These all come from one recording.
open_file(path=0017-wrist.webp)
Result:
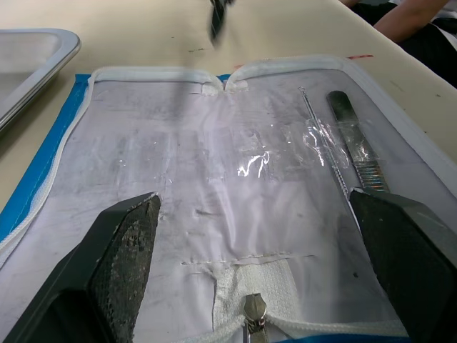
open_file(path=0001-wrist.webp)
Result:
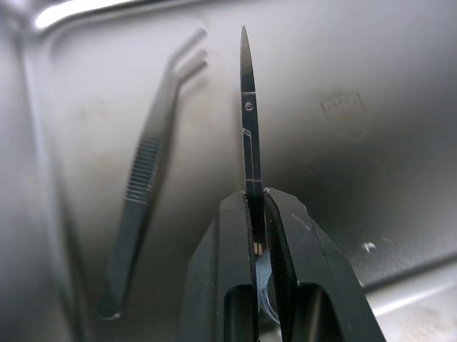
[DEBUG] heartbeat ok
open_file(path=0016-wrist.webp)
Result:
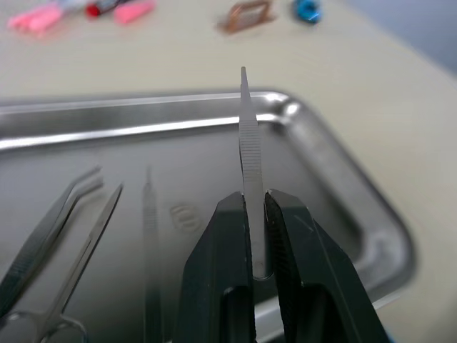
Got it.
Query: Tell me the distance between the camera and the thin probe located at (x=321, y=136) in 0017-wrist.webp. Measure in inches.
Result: approximately 5.1 inches
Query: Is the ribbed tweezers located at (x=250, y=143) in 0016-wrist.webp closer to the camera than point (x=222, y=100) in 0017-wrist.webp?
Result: yes
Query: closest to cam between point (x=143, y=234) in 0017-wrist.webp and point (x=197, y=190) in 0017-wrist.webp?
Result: point (x=143, y=234) in 0017-wrist.webp
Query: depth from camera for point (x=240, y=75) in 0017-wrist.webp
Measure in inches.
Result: approximately 6.8 inches
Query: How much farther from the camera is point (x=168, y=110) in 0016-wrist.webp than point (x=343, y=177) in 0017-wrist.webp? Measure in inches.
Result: 5.1 inches
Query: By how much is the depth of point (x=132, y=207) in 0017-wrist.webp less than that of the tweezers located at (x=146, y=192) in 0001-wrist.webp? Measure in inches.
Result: 1.4 inches
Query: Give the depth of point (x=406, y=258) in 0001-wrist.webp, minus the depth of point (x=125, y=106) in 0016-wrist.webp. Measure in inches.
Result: -4.5 inches
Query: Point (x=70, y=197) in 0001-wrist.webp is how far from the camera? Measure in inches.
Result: approximately 4.4 inches
